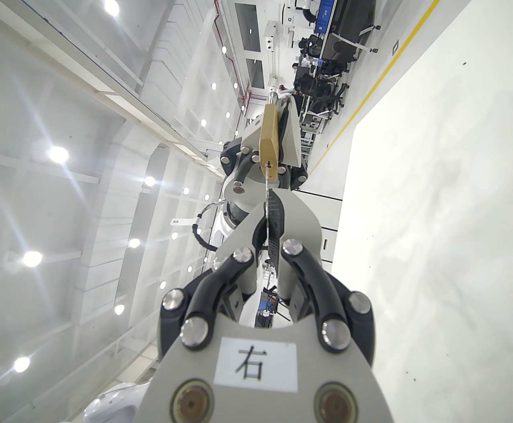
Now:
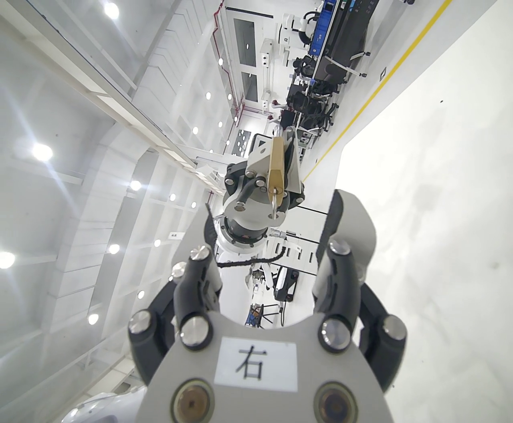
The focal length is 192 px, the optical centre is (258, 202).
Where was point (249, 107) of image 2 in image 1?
[256, 94]
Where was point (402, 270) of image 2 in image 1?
[420, 254]
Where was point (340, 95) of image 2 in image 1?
[350, 74]
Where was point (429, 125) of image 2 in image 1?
[447, 94]
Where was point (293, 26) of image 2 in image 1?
[297, 4]
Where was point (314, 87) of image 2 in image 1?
[322, 68]
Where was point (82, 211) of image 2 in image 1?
[101, 209]
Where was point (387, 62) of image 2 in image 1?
[400, 34]
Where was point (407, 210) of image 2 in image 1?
[425, 189]
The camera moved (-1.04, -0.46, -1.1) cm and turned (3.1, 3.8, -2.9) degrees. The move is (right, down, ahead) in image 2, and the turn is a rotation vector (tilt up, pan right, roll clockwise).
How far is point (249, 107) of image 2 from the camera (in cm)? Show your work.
In image 1: (256, 94)
Lens distortion: small
With the camera's turn undone = (256, 94) rotated by (-3.1, -3.8, 2.9) degrees = (249, 107)
Disparity in x = 249 - 249 = 0 px, too small to triangulate
Depth: about 644.9 cm
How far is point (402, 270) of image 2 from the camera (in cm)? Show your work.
In image 1: (420, 254)
Lens distortion: too large to triangulate
Depth: about 28.0 cm
